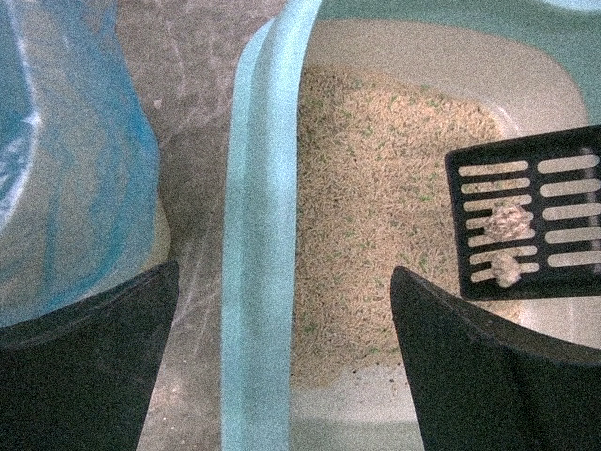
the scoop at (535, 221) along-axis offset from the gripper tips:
7 cm
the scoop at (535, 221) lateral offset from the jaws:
15 cm to the right
